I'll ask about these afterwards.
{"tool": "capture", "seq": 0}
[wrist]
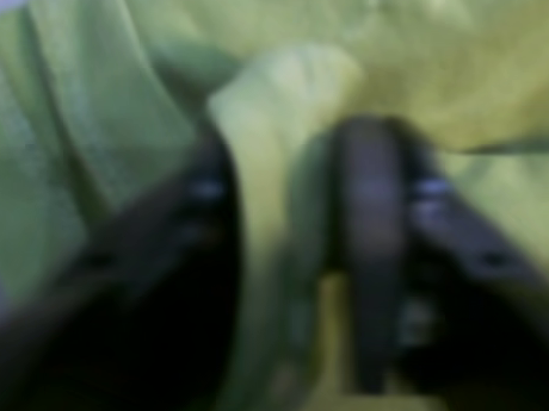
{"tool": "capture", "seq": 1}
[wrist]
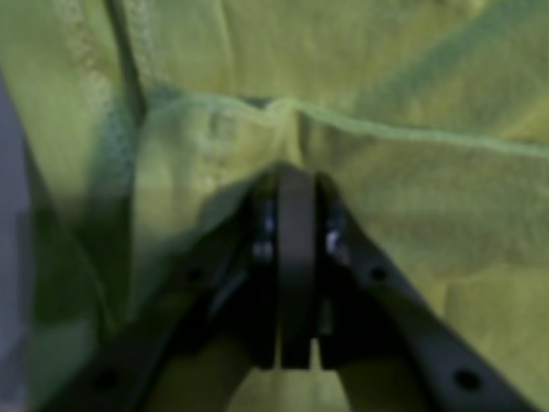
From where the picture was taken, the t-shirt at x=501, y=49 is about 4.7in away.
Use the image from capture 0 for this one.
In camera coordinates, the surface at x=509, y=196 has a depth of 5.2in.
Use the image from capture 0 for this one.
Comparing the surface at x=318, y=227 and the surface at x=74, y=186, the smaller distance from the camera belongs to the surface at x=318, y=227.
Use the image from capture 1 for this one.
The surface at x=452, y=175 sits 4.8in from the camera.
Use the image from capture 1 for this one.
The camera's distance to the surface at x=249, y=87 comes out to 4.8in.
